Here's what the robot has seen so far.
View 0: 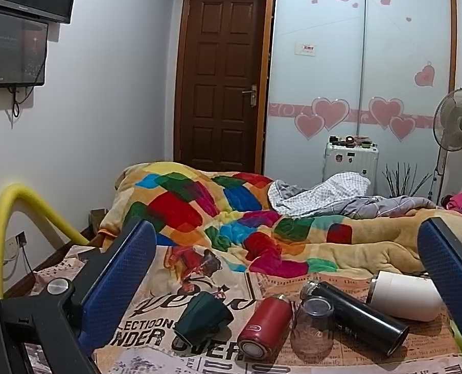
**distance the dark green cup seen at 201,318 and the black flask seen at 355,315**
247 millimeters

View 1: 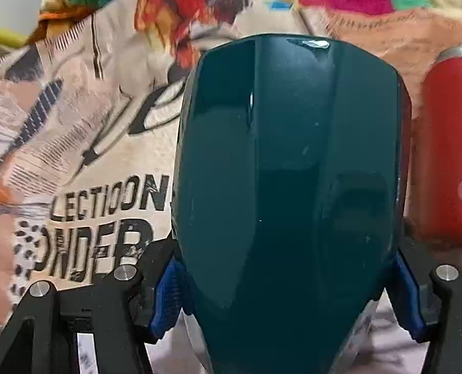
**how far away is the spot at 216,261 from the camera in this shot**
83 millimeters

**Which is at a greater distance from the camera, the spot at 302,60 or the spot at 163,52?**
the spot at 163,52

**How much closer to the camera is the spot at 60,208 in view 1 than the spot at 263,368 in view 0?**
199 millimeters

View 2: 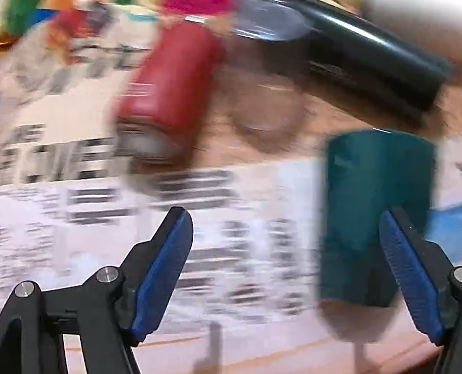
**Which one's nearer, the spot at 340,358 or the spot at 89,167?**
the spot at 340,358

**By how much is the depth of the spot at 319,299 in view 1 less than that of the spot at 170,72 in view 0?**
2876 millimeters

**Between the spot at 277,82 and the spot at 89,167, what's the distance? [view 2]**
166 millimeters

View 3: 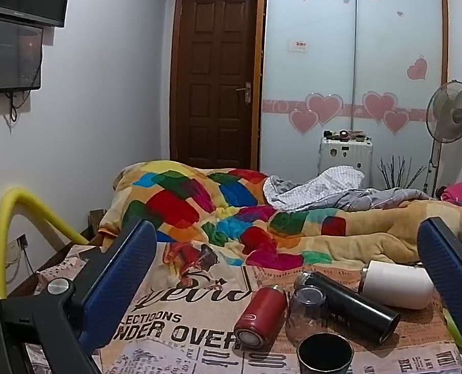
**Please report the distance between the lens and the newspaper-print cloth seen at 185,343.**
493 millimeters

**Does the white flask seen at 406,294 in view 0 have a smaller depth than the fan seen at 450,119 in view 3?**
yes

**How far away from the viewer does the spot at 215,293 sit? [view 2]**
187 millimeters

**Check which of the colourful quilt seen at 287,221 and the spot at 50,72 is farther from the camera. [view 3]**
the spot at 50,72

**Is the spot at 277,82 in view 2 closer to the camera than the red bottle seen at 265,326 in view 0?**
yes

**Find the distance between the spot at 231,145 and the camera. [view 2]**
239 millimeters

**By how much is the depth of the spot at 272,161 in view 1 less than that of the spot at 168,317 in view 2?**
108 millimeters

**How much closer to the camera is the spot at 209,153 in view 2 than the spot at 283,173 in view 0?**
2194 millimeters

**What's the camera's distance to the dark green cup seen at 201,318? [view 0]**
481 millimeters

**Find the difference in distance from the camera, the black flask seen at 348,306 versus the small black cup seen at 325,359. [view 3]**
94 millimeters

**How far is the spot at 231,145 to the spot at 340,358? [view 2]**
169 millimeters

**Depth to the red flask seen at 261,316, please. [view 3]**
481 millimeters

